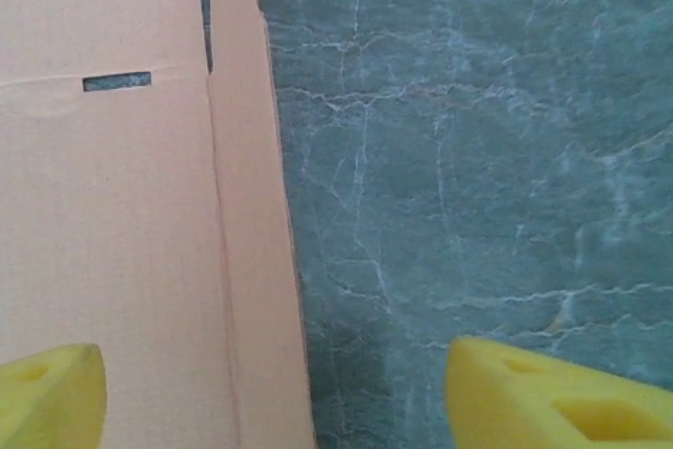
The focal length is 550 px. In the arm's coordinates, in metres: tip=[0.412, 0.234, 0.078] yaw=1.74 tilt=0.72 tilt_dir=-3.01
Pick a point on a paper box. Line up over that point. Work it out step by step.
Paper box: pixel (47, 180)
Spot straight below the gripper: (265, 345)
Gap right in the image ≈ -0.062 m
Gap up in the image ≈ 0.045 m
Image right, in the arm's axes = (cos(yaw), sin(yaw)) = (cos(1.74), sin(1.74)) = (-0.168, 0.986)
Image up, in the arm's axes = (-sin(yaw), cos(yaw)) = (-0.986, -0.168)
Move = gap right × image right + gap up × image up = -0.062 × (-0.168, 0.986) + 0.045 × (-0.986, -0.168) = (-0.034, -0.069) m
Target = tip + move = (0.412, 0.234) + (-0.034, -0.069) = (0.378, 0.165) m
Length of the move = √((-0.034)² + (-0.069)²) = 0.077 m
Lined up before the move (within 0.02 m)? 0.077 ≥ 0.02, so no
